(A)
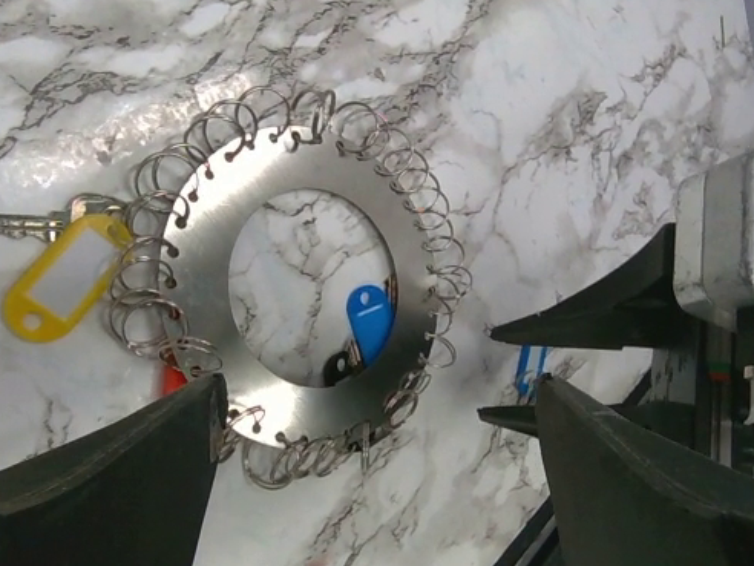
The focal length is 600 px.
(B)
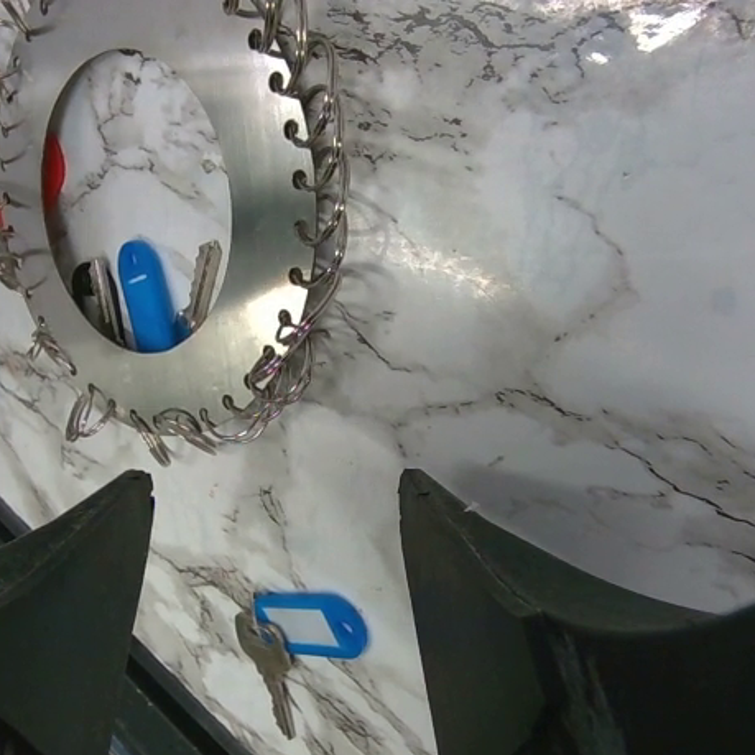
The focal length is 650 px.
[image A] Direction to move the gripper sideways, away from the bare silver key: right.
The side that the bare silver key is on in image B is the left.
